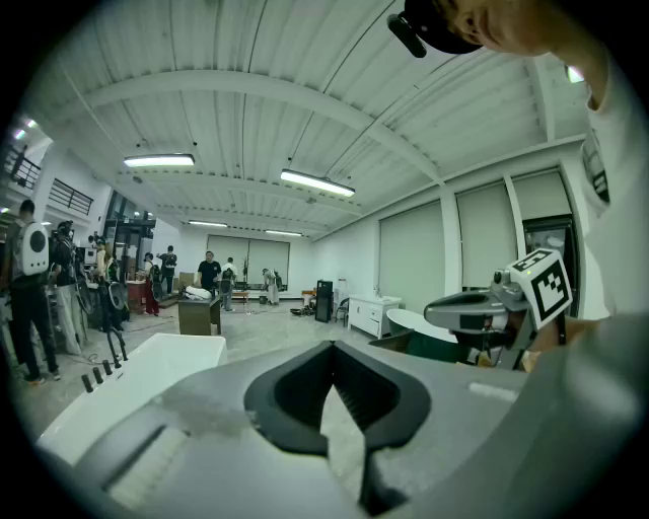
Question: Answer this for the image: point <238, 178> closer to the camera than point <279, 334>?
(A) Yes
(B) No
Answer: (A)

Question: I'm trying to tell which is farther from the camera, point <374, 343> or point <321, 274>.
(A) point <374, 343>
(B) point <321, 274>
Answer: (B)

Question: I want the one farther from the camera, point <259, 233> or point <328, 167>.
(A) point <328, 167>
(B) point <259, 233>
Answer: (B)

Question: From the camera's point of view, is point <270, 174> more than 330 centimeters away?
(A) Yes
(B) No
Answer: (B)

